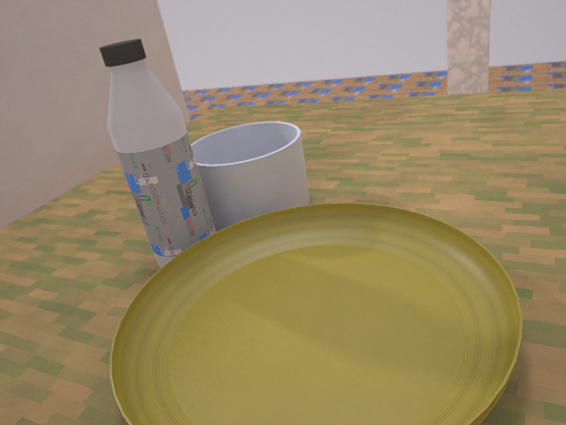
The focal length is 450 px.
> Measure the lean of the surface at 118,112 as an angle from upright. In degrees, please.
23
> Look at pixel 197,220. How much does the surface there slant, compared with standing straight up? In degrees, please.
0
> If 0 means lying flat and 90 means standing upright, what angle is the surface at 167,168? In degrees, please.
90
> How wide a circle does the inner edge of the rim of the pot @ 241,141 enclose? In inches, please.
4.3
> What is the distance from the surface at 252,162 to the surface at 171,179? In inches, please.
2.9
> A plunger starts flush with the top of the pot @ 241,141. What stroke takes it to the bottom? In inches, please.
2.6
